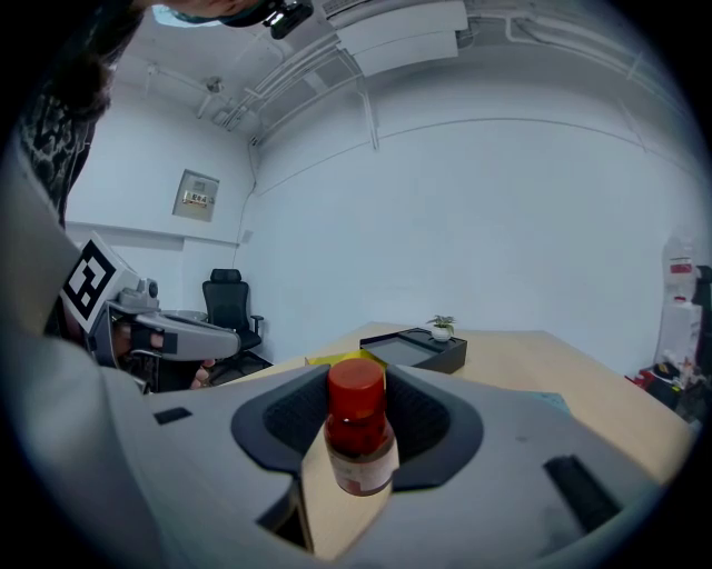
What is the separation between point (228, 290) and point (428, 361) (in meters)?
2.110

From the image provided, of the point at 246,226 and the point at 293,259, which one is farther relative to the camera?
the point at 246,226

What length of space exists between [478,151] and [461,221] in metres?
0.517

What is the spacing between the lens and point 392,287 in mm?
1043

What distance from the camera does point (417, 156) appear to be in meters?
0.955

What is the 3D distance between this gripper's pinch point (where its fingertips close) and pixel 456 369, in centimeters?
47.2

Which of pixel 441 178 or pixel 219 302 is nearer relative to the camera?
pixel 441 178

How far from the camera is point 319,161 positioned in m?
1.375

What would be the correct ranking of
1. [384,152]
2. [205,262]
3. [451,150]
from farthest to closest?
[205,262] → [384,152] → [451,150]

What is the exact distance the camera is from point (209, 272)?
1.611 meters

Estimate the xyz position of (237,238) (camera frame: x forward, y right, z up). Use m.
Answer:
(1.861, -1.530, 0.551)

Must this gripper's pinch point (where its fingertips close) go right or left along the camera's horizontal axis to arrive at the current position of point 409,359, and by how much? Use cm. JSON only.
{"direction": "right", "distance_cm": 13.9}

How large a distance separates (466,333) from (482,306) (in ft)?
0.632

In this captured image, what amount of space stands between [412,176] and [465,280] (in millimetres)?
750

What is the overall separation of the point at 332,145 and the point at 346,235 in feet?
3.136

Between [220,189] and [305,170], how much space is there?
120.4 centimetres

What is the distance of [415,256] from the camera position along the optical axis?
3.198ft

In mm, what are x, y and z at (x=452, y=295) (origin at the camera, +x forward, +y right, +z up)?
(870, 542, -79)

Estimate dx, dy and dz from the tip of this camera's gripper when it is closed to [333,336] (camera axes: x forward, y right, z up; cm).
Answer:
(115.4, -17.3, -37.7)

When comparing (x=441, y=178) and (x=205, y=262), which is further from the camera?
(x=205, y=262)

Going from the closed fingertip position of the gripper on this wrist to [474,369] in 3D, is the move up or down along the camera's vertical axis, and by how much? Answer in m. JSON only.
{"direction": "down", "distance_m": 0.208}

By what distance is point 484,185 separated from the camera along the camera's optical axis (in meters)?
0.765

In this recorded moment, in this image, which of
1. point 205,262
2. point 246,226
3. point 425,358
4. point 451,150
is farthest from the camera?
point 246,226

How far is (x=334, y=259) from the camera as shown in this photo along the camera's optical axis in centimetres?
126.4

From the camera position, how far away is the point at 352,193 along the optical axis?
119.8 cm

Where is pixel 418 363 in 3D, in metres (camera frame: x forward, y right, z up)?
(0.325, 0.134, -0.178)

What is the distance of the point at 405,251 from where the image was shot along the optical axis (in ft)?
3.295
